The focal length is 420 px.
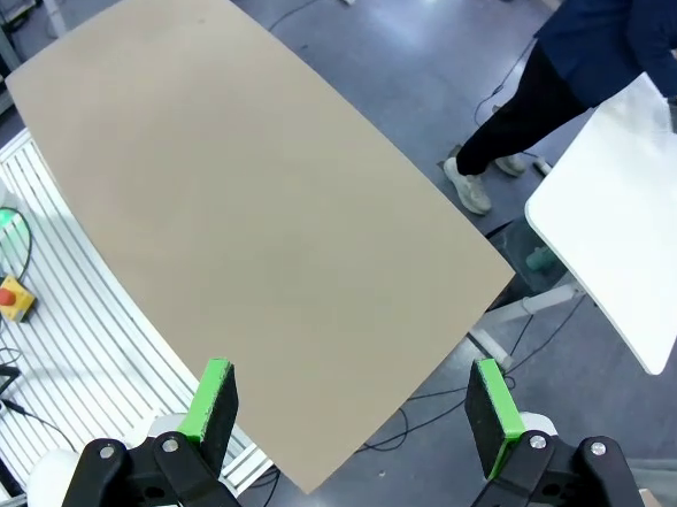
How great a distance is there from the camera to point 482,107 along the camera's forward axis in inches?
83.01

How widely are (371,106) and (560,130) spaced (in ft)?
3.847

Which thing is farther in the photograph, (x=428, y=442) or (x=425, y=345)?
(x=428, y=442)

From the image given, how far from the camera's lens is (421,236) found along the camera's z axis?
0.812 m

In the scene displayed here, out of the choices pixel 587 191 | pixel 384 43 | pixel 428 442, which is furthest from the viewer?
pixel 384 43

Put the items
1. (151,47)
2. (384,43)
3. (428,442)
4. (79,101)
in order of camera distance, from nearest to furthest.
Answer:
1. (79,101)
2. (151,47)
3. (428,442)
4. (384,43)

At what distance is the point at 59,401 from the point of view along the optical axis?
713 millimetres

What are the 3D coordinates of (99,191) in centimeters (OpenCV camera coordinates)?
(-47.1, -12.4, 72.5)

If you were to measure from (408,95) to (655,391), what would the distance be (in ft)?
7.063

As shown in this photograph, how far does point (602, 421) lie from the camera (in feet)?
5.493

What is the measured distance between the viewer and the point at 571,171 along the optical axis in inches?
37.66

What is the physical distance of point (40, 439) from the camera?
677 millimetres

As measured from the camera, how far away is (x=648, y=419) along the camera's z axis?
171.9cm

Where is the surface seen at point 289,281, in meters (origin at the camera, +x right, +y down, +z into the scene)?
(-0.088, 0.049, 0.739)

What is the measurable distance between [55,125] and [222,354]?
632 millimetres

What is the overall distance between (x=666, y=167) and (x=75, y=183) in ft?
5.463

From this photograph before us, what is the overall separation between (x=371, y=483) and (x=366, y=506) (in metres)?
0.100

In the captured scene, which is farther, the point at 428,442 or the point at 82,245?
the point at 428,442

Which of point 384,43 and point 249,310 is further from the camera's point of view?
point 384,43

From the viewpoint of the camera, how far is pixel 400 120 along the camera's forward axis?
197.6cm

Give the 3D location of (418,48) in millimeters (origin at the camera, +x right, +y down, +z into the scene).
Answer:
(459, -1173, 2170)

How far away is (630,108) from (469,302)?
0.989m

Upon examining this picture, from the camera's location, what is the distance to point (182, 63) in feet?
2.774
